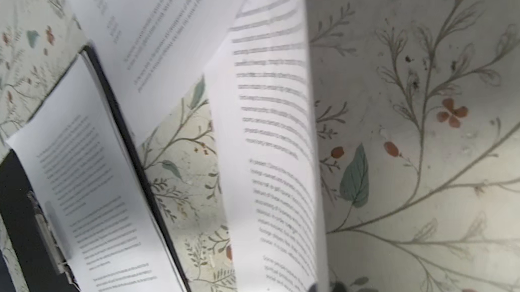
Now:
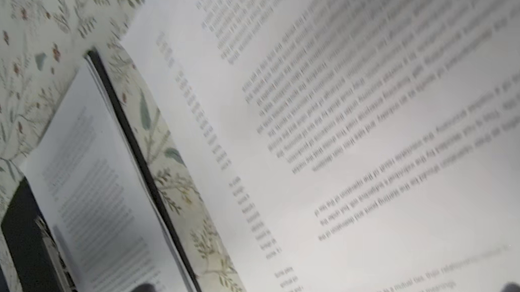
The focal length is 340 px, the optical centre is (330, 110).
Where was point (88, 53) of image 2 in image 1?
[85, 48]
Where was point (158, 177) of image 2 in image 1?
[154, 183]
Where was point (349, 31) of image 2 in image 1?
hidden
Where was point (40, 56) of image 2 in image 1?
[32, 34]
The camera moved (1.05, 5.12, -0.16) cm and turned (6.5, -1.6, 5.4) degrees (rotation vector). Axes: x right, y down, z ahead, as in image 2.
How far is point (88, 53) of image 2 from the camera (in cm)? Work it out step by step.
Match in image 1: (85, 48)
Lens distortion: small
With the camera's turn undone = (85, 48) rotated by (-6.5, 1.6, -5.4) degrees = (99, 110)
Parallax in y = 110 - 53 = 57 px
Pixels from centre = 110 - 110 = 0 px
Depth = (focal length * move down - pixels from centre * move ahead) / parallax = (340 * 5.12 - 0 * (-0.16)) / 57 = (1740.8 - 0) / 57 = 1740.8 / 57 = 30.5 cm
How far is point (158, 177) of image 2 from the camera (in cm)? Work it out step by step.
Match in image 1: (154, 183)
Lens distortion: small
With the camera's turn undone = (154, 183) rotated by (-6.5, 1.6, -5.4) degrees = (170, 240)
Parallax in y = 240 - 177 = 63 px
Pixels from centre = 240 - 110 = 130 px
Depth = (focal length * move down - pixels from centre * move ahead) / parallax = (340 * 5.12 - 130 * (-0.16)) / 63 = (1740.8 - (-20.8)) / 63 = 1761.6 / 63 = 28.0 cm
